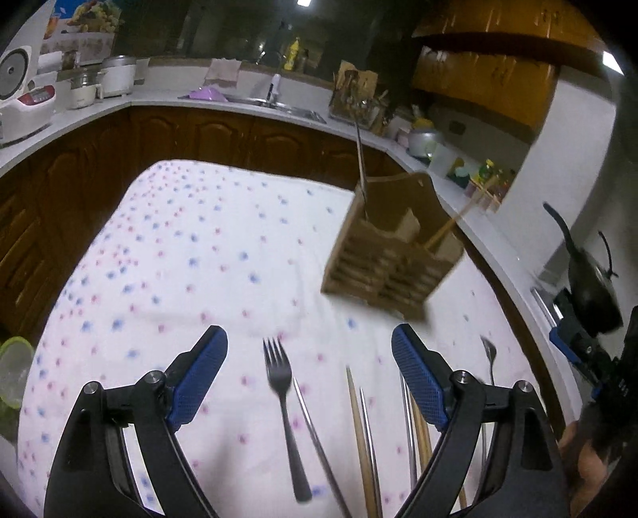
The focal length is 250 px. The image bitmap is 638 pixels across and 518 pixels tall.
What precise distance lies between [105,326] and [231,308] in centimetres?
14.7

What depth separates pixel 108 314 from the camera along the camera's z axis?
0.643ft

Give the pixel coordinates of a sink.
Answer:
[279, 106]

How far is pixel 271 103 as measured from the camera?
4.293ft

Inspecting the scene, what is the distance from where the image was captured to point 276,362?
0.752 ft

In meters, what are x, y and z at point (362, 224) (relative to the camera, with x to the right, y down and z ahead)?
(0.059, -0.039, 0.255)

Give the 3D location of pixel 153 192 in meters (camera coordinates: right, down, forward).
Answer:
(-0.279, -0.126, 0.373)

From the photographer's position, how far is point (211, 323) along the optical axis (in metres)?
0.239

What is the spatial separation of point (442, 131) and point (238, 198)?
67.36 inches

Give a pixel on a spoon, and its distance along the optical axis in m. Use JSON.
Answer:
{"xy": [491, 356], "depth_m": 0.312}

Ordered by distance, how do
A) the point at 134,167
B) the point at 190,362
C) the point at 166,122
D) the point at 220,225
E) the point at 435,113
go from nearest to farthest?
the point at 190,362 → the point at 220,225 → the point at 166,122 → the point at 134,167 → the point at 435,113

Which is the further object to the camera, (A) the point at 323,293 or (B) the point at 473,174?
(B) the point at 473,174

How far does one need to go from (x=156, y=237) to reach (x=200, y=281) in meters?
0.106

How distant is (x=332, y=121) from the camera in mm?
1302

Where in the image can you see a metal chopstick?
[361, 166]

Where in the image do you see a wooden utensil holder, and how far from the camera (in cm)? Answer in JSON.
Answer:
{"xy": [392, 254], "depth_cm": 27.0}

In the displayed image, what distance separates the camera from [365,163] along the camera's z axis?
1.230m

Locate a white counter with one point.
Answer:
[99,107]

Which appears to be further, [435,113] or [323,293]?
[435,113]

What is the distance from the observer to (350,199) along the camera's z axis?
1.802ft

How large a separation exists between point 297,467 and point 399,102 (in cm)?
212.9

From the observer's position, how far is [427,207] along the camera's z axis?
289 mm

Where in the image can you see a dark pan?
[589, 279]
